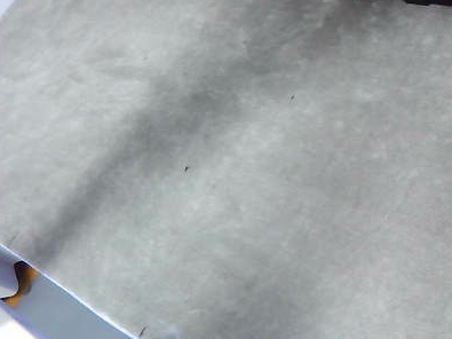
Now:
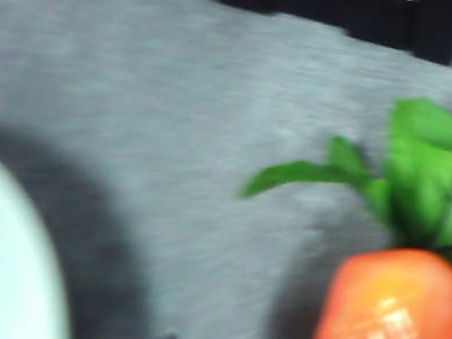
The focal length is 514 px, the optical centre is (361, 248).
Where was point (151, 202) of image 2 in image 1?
out of view
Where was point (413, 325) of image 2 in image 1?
out of view
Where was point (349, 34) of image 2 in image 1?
out of view
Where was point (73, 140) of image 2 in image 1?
[435, 77]
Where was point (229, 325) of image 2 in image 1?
out of view
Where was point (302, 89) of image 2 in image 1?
out of view
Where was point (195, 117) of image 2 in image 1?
out of view
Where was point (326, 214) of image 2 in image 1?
out of view
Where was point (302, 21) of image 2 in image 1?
out of view
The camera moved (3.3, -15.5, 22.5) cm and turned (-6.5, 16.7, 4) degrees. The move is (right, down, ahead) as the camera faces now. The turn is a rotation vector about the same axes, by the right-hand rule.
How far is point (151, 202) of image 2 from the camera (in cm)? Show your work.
In image 1: out of view, so can't triangulate
Depth by eye ≈ 18.7 cm
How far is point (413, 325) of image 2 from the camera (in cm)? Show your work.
In image 1: out of view, so can't triangulate
Depth by eye ≈ 13.2 cm
